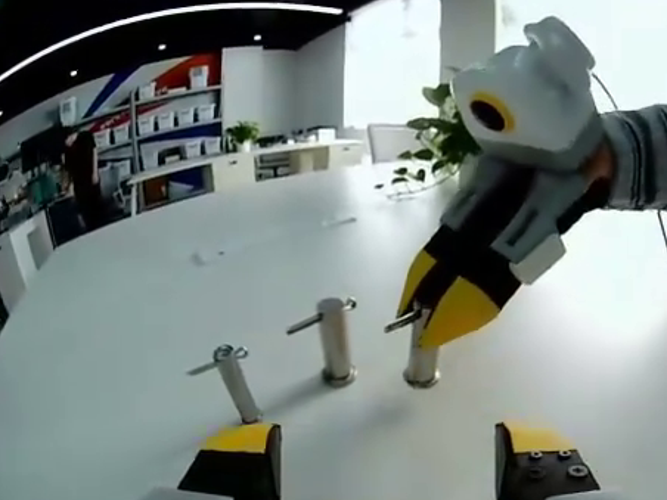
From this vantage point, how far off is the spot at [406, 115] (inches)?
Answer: 131.2 in
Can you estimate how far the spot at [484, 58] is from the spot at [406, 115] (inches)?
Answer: 51.7 in
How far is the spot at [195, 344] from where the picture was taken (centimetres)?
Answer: 27.0 cm
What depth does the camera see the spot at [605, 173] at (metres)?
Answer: 0.130 m
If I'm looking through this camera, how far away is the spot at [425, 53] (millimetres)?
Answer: 2853 mm
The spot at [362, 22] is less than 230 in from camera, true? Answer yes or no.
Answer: yes
